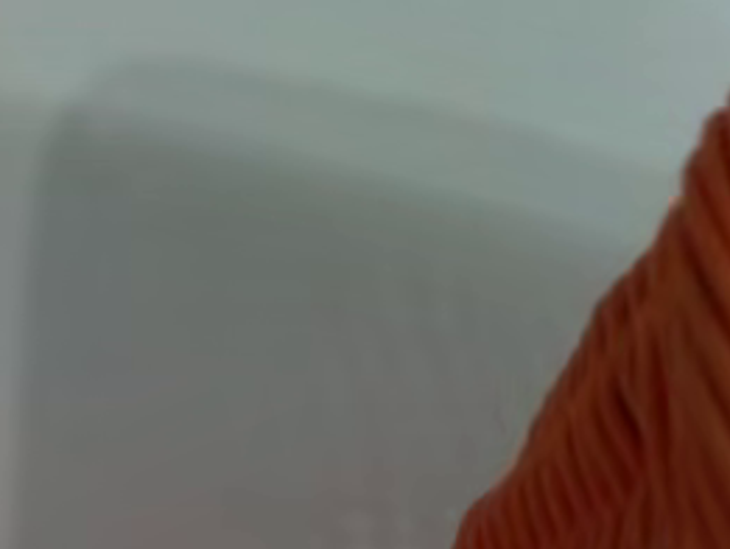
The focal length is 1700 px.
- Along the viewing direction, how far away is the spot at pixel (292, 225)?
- 35.0 cm
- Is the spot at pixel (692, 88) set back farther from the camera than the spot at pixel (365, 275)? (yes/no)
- Yes
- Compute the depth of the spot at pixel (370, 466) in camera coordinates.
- 34.1 cm
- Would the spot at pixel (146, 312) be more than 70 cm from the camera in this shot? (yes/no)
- No
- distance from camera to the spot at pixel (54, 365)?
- 30.7 cm
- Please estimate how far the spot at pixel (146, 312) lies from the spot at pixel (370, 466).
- 5.6 cm
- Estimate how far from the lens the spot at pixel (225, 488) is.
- 31.9 cm
